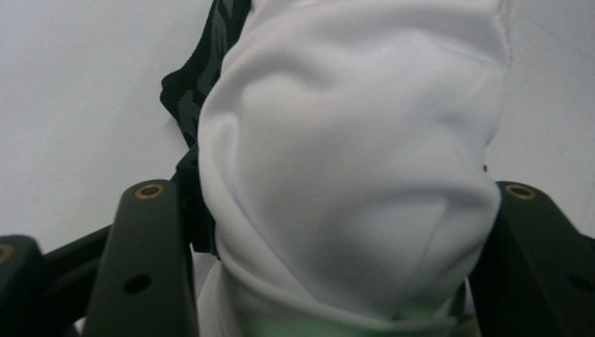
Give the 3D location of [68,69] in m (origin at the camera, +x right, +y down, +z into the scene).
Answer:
(-0.087, -0.038, 0.114)

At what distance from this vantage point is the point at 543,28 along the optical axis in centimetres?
15.7

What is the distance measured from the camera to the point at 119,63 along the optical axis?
118 mm

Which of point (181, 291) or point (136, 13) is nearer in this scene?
point (181, 291)

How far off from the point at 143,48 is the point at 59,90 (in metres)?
0.034

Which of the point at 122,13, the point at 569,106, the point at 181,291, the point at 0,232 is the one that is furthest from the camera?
the point at 569,106

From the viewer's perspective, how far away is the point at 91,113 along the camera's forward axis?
4.40 inches

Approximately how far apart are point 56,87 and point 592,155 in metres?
0.230

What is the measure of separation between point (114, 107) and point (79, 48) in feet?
0.095

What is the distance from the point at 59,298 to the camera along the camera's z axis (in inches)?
2.47

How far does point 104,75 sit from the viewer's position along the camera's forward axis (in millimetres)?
116

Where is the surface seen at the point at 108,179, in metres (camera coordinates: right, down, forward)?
(-0.067, 0.004, 0.107)

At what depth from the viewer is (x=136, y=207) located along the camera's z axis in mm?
72

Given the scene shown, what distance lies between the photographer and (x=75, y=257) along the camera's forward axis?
69mm

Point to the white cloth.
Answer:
(351,162)

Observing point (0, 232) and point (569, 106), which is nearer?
point (0, 232)

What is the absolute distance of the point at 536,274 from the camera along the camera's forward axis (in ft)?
0.176
